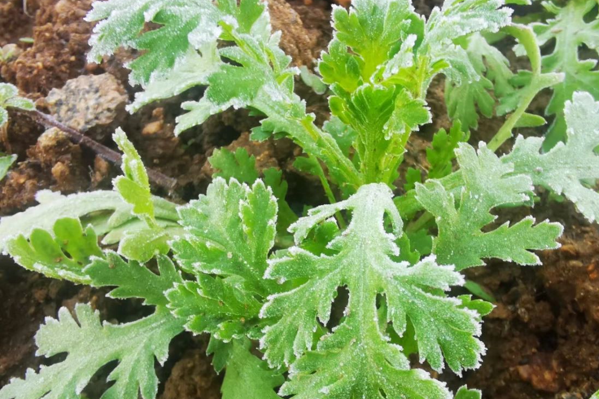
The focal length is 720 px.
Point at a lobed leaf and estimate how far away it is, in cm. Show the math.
Location: (476, 213)
Edge pixels: (429, 180), (539, 261)
Span in the image = sqrt((539 - 429)^2 + (261 - 180)^2) = 137 px
Real span ≈ 3.7 cm
Distance = focal length * real span / span in the image = 720 * 3.7 / 137 = 19.4 cm
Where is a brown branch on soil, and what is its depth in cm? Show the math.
Location: (98, 148)
Edge pixels: (27, 109), (175, 186)
Span in the image = sqrt((175 - 27)^2 + (186 - 109)^2) = 167 px
Real span ≈ 5.6 cm
Distance = focal length * real span / span in the image = 720 * 5.6 / 167 = 24.1 cm
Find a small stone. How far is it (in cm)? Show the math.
Location: (89, 103)
Edge pixels: (46, 104), (128, 101)
Span in the image = sqrt((128 - 46)^2 + (104 - 101)^2) = 82 px
Real span ≈ 2.8 cm
Distance = focal length * real span / span in the image = 720 * 2.8 / 82 = 24.6 cm
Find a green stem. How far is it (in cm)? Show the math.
Location: (328, 191)
Edge pixels: (312, 155), (344, 228)
Span in the image = sqrt((344 - 312)^2 + (228 - 155)^2) = 80 px
Real span ≈ 2.5 cm
Distance = focal length * real span / span in the image = 720 * 2.5 / 80 = 22.5 cm
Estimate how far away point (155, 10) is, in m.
0.17
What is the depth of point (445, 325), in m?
0.17
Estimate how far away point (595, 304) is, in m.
0.22
